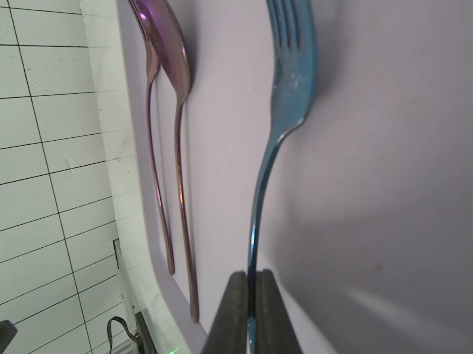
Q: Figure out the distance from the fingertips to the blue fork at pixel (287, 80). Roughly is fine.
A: 7 cm
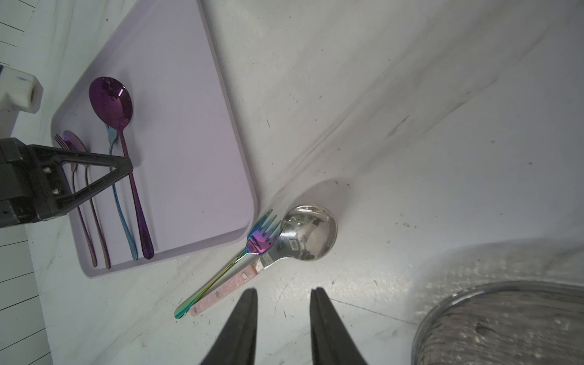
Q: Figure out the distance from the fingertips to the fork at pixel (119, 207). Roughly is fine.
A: 31 cm
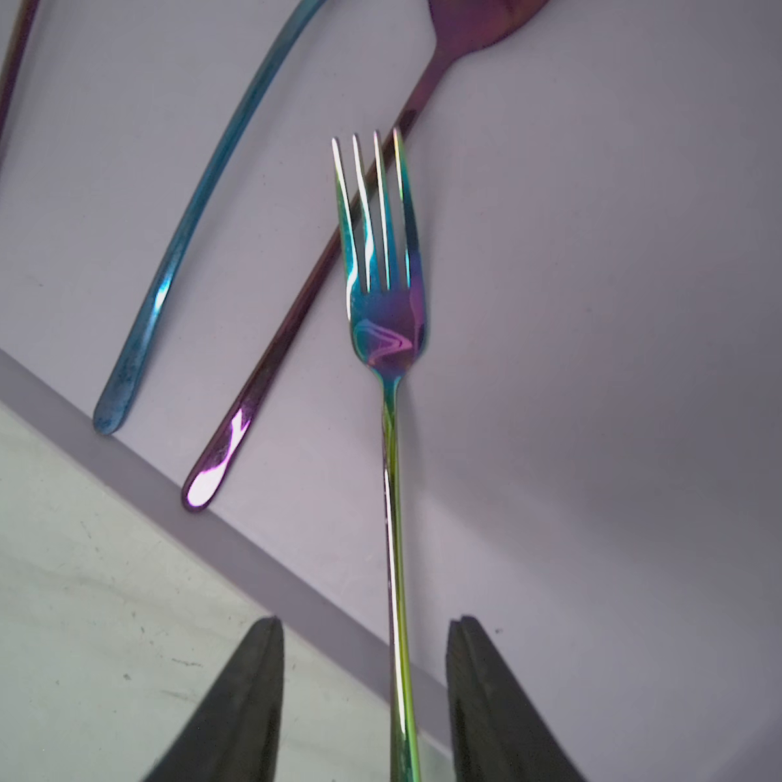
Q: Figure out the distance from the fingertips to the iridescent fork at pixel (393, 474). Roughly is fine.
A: 5 cm
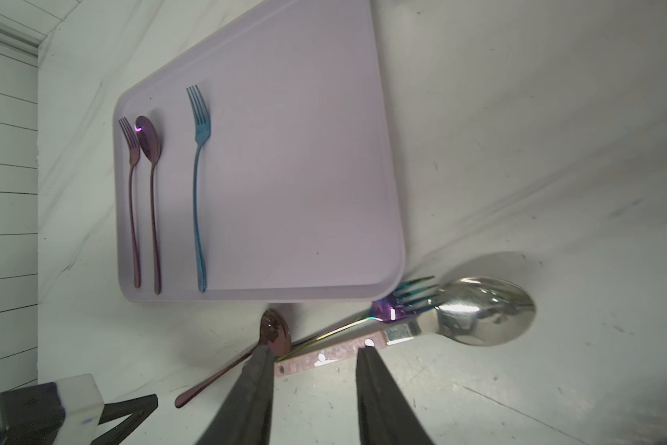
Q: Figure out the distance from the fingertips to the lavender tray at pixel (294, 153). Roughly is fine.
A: 19 cm
